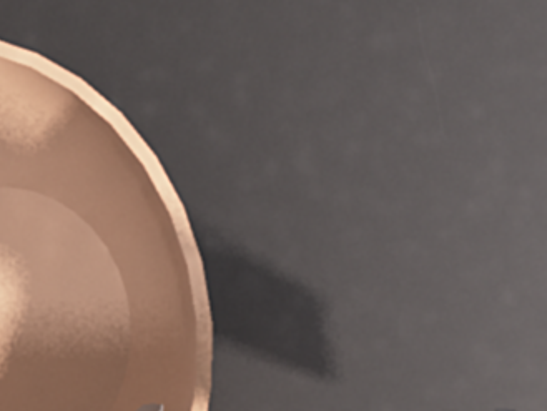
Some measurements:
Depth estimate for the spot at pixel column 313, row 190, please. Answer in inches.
Approximately 8.1 in

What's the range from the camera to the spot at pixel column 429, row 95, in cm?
Approximately 20.1 cm

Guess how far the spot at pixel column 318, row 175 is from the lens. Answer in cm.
Approximately 20.6 cm

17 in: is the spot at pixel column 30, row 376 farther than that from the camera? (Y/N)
N

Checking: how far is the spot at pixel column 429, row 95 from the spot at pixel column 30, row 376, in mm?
Approximately 117 mm

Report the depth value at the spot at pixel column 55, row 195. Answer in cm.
Approximately 21.7 cm

